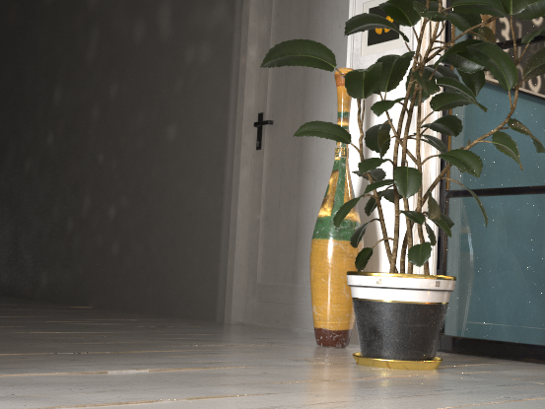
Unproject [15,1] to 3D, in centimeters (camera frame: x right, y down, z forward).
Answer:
(-217, -172, 745)

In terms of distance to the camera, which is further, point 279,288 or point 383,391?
point 279,288

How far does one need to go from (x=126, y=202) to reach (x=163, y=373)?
3.48 metres

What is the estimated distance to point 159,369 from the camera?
236cm

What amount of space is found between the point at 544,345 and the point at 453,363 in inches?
15.0

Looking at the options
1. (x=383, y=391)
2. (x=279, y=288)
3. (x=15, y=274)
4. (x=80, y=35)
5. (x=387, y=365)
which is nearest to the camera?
(x=383, y=391)

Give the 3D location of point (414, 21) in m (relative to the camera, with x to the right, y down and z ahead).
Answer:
(0.48, -0.62, 2.90)

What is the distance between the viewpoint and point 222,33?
5.05 m

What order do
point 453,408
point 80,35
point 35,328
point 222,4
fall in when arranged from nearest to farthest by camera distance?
point 453,408
point 35,328
point 222,4
point 80,35

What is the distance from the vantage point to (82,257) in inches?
240

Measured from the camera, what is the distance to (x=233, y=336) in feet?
12.4

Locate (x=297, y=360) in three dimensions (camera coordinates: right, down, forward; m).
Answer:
(0.08, 0.50, 2.82)

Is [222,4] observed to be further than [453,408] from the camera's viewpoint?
Yes

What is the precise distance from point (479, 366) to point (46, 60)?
4.91m

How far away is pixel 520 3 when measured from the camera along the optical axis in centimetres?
284

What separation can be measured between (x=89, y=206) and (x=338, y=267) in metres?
3.11

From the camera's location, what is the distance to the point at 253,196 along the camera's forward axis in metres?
4.86

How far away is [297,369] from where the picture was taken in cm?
255

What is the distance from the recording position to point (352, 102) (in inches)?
150

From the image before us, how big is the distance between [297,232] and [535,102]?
1667 millimetres

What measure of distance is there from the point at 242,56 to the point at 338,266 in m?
1.95

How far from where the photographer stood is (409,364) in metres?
2.68

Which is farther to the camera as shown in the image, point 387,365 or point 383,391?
point 387,365
